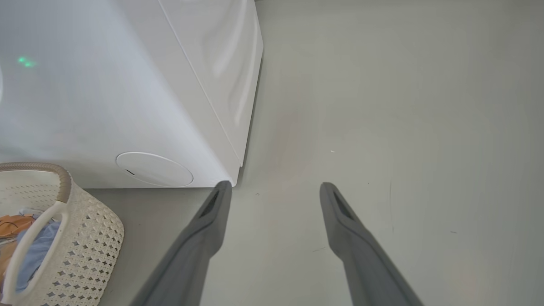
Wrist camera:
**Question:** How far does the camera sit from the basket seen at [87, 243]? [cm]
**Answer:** 28.9 cm or so.

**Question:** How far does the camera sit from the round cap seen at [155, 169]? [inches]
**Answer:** 12.4 in, roughly.

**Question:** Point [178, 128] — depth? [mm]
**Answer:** Roughly 229 mm.

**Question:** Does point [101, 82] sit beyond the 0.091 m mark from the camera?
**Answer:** yes

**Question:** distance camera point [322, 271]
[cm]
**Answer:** Somewhere near 29.3 cm.

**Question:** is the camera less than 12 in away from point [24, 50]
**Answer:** yes

